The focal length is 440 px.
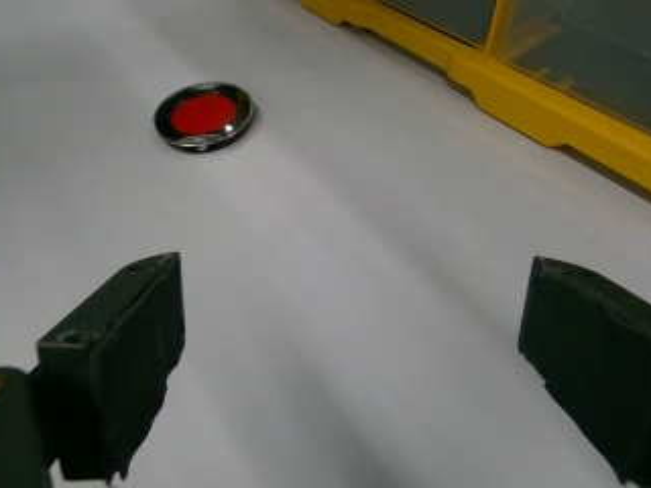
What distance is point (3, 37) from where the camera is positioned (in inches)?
14.55

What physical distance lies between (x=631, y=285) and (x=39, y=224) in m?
0.29

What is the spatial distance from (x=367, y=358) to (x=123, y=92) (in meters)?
0.26

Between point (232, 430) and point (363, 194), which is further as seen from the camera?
point (363, 194)

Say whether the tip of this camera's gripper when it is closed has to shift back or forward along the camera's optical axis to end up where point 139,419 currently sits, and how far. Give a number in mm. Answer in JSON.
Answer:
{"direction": "back", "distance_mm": 39}

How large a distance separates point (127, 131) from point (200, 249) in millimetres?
117

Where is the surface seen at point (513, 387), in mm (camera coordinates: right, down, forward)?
(72, 55, 171)

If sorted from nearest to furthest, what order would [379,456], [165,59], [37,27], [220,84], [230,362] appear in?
[379,456] < [230,362] < [220,84] < [165,59] < [37,27]

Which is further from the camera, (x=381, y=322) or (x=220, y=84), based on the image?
(x=220, y=84)

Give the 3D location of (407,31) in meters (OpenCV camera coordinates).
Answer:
(0.055, -0.142, 0.296)

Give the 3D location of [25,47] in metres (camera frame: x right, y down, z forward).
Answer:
(-0.250, -0.164, 0.356)

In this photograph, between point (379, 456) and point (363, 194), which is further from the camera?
point (363, 194)

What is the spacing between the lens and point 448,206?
228 mm

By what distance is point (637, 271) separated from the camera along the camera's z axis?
0.653 feet

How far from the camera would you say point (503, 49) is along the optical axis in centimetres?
25.6

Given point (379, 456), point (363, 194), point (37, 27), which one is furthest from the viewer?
point (37, 27)

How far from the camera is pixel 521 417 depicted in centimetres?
16.4

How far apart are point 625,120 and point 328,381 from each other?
19.4 centimetres

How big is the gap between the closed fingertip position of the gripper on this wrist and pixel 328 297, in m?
0.09

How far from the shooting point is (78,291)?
0.683ft

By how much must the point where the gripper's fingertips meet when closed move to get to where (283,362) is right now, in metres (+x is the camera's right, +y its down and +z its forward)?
(-0.022, 0.043, 0.069)

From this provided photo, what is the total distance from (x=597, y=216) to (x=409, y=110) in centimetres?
12.0

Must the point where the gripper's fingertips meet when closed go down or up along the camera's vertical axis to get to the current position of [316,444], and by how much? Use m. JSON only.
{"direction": "down", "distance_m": 0.067}

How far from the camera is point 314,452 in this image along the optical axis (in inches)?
6.33

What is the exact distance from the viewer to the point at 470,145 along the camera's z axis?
0.25 m

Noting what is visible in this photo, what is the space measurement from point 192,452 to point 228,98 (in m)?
0.21

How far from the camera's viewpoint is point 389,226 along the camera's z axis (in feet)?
0.73
